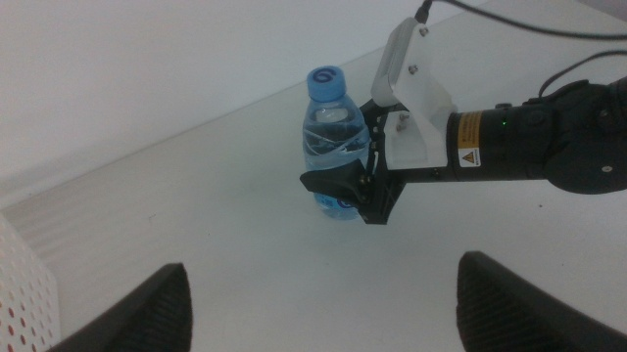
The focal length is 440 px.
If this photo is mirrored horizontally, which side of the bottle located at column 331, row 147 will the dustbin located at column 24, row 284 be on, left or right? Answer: Right
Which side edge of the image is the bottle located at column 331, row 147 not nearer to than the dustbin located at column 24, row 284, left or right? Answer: Left
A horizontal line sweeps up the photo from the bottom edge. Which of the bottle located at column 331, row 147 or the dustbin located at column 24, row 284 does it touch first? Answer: The dustbin
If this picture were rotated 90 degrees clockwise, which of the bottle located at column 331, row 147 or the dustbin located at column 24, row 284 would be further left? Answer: The dustbin
